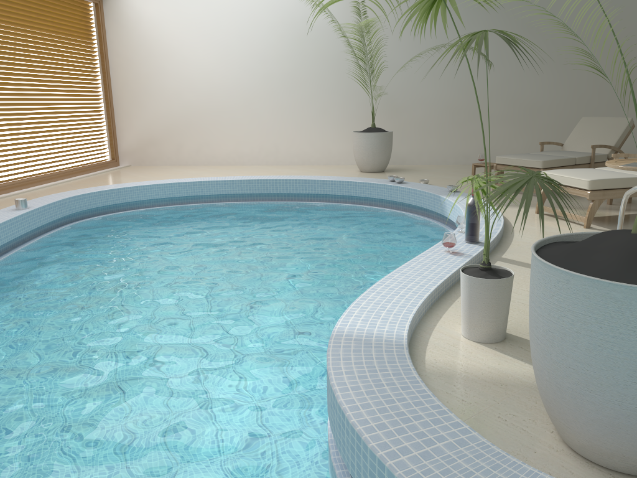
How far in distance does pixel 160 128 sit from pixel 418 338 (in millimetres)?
8721

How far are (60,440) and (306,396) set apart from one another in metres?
1.10

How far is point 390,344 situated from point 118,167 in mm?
9117

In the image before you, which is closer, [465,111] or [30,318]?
[30,318]

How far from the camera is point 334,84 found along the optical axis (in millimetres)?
9711

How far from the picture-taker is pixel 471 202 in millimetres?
4054

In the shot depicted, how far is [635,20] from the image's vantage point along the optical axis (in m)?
8.89

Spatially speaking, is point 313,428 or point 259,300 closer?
point 313,428

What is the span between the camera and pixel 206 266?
4.83 m

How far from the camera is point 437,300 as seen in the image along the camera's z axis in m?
3.18

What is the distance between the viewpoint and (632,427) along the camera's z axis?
61.2 inches

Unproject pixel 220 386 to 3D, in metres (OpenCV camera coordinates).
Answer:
(-0.49, 0.74, 2.78)

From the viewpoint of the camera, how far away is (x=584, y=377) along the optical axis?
1592 mm

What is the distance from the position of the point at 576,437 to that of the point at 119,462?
1696 mm

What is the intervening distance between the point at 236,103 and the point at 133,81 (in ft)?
6.47

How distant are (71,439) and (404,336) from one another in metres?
1.52

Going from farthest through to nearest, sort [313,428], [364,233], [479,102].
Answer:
[479,102], [364,233], [313,428]

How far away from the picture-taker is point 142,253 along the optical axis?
5315mm

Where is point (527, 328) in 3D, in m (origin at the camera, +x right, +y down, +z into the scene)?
(1.06, 0.45, 2.78)

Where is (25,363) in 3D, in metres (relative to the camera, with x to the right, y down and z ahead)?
(-1.63, 0.69, 3.06)

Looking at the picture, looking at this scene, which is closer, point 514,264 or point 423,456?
point 423,456

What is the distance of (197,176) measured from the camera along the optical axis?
8.84 metres

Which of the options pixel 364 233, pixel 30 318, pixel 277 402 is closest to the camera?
pixel 277 402
